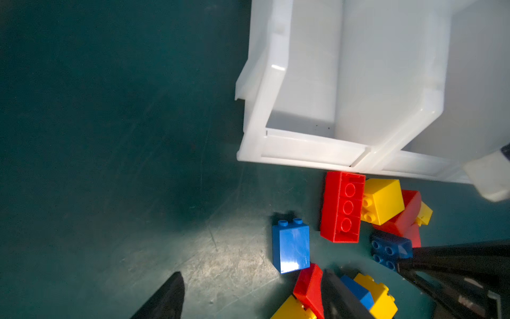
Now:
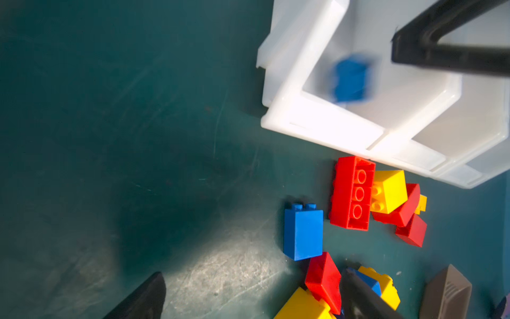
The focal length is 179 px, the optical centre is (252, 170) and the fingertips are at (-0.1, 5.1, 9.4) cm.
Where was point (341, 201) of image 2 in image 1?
[329, 215]
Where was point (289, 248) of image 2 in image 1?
[276, 261]
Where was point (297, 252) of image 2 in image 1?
[283, 266]
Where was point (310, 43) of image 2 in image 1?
[261, 96]
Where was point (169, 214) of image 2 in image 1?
[165, 239]
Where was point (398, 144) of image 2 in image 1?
[385, 157]
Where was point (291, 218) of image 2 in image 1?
[277, 234]
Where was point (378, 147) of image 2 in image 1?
[363, 163]
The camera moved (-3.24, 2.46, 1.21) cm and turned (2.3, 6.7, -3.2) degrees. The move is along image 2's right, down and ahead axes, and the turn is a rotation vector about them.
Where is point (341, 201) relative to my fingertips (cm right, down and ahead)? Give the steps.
Same point in image 1: (329, 215)
Lens distortion: small
Without the rotation = (329, 215) rotated by (-2.3, -6.7, 3.2) degrees = (303, 224)
Disparity in x = 303 − 341 = -38 px
Pixels from centre = 303 − 252 = 51 px
Depth = (focal length × move right − pixels from centre × move ahead) / disparity = (179 × (-3.24) − 51 × 1.21) / (-38) = (-579.96 − 61.71) / (-38) = -641.67 / (-38) = 16.9 cm
Right of the camera ≈ 8.5 cm
Down from the camera ≈ 2.7 cm
Offset = (right, down, depth) − fingertips = (8.5, 2.7, 16.9) − (-0.1, 5.1, 9.4) = (8.6, -2.4, 7.5) cm
Between the fingers? no
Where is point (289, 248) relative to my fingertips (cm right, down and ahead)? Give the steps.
Same point in image 1: (276, 261)
Lens distortion: small
Without the rotation = (276, 261) rotated by (-2.3, -6.7, 3.2) degrees = (250, 270)
Disparity in x = 250 − 289 = -39 px
Pixels from centre = 250 − 252 = -2 px
Depth = (focal length × move right − pixels from centre × move ahead) / disparity = (179 × (-3.24) − (-2) × 1.21) / (-39) = (-579.96 − (-2.42)) / (-39) = -577.54 / (-39) = 14.8 cm
Right of the camera ≈ 3.0 cm
Down from the camera ≈ 6.0 cm
Offset = (right, down, depth) − fingertips = (3.0, 6.0, 14.8) − (-0.1, 5.1, 9.4) = (3.1, 0.9, 5.4) cm
Between the fingers? no
